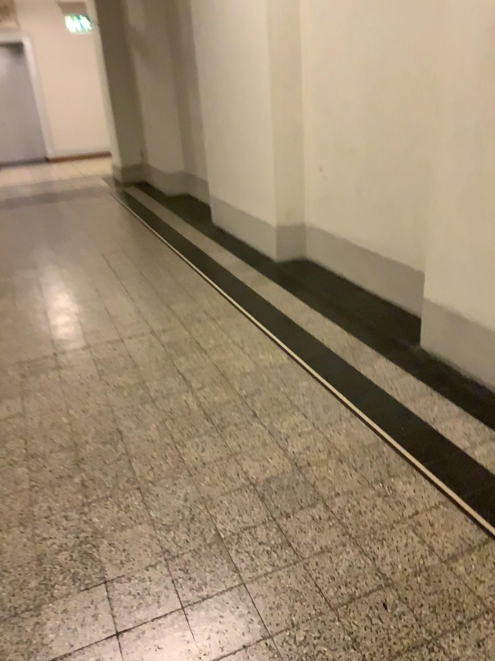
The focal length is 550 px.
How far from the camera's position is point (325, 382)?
2.71 metres

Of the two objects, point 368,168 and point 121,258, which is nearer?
point 368,168

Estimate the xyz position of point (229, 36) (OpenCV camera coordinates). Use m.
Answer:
(-0.14, -2.30, 4.41)

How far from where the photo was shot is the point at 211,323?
3.46 m

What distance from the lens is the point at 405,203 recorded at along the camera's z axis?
3.26m

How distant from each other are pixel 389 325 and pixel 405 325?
9 centimetres

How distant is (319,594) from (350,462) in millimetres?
614

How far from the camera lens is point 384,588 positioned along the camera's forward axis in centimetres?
165

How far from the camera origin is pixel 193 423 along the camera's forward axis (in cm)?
248

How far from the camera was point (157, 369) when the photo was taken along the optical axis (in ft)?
9.71

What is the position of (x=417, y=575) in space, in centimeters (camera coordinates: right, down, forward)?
(52, 77, 168)

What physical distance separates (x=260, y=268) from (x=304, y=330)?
3.83ft

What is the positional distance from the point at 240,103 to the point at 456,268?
105 inches

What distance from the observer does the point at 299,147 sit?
168 inches

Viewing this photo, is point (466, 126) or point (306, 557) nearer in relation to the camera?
point (306, 557)

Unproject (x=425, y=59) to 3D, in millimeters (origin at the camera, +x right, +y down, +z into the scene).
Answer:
(905, -1331, 2777)

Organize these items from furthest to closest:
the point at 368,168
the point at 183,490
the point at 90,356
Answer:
1. the point at 368,168
2. the point at 90,356
3. the point at 183,490

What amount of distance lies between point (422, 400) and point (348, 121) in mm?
2020

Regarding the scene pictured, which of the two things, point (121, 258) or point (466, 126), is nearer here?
point (466, 126)

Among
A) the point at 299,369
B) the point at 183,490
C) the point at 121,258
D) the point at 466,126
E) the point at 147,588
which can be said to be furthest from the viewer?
the point at 121,258

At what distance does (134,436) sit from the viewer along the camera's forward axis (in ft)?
7.97

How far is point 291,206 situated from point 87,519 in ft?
10.2

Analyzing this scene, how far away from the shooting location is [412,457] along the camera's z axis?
7.09 feet
